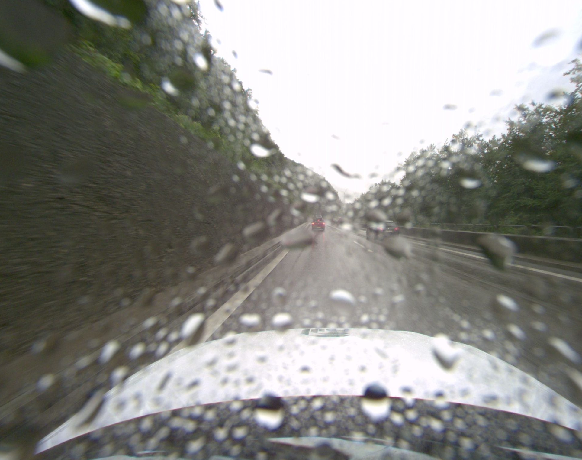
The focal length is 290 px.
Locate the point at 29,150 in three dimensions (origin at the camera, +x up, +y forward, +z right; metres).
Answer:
(1.00, 4.02, -3.26)

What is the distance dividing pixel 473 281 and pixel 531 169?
28.0 m

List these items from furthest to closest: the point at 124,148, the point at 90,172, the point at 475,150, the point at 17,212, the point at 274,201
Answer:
1. the point at 475,150
2. the point at 274,201
3. the point at 124,148
4. the point at 90,172
5. the point at 17,212

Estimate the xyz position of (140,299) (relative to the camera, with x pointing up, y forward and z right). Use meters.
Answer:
(-1.13, 5.21, -2.45)

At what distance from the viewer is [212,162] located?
446 inches

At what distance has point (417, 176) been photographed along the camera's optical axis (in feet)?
209

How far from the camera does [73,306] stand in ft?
13.4

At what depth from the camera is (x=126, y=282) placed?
5092 mm

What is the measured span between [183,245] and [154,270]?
1.32 meters

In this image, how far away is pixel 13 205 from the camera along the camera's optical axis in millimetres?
3699

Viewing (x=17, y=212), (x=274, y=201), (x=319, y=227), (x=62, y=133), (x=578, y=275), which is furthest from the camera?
(x=319, y=227)

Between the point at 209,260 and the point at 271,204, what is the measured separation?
15.2 m

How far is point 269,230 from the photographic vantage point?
1927cm

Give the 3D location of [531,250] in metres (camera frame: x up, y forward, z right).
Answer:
(-0.75, 10.13, 9.05)

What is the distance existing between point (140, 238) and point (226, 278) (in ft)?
7.56

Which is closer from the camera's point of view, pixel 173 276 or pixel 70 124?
pixel 70 124

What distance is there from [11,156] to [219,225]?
6.59 m

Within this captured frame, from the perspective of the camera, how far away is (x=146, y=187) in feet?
21.4

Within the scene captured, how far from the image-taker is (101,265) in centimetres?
469

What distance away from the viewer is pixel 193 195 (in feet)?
28.4

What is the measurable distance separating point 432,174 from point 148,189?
5552cm

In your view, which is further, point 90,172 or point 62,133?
point 90,172

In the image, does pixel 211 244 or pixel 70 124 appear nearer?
pixel 70 124
